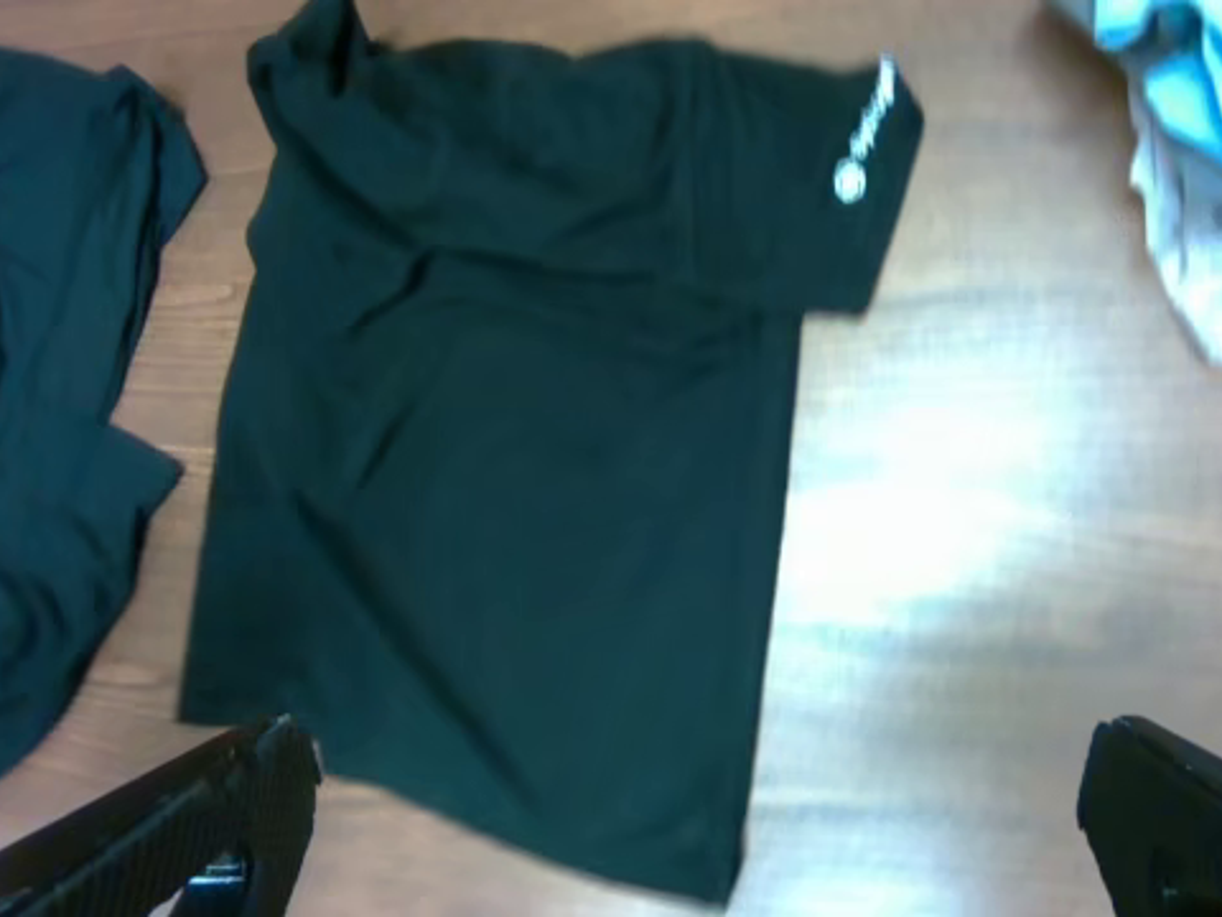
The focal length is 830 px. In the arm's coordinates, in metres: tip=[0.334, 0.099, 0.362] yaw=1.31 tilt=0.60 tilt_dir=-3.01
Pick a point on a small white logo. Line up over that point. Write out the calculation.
Small white logo: at (849, 169)
Spot straight below the gripper: (874, 600)
Offset right in the image ≈ -0.009 m
Offset up in the image ≈ 0.246 m
Image right, in the arm's axes = (cos(yaw), sin(yaw)) = (cos(1.31), sin(1.31)) = (0.258, 0.966)
Image up, in the arm's axes = (-sin(yaw), cos(yaw)) = (-0.966, 0.258)
Move = offset right × image right + offset up × image up = -0.009 × (0.258, 0.966) + 0.246 × (-0.966, 0.258) = (-0.240, 0.055) m
Goal = tip + move = (0.334, 0.099) + (-0.240, 0.055) = (0.094, 0.154) m
Distance to move = √((-0.240)² + 0.055²) = 0.246 m
Lined up before the move (within 0.02 m)? 0.246 ≥ 0.02, so no
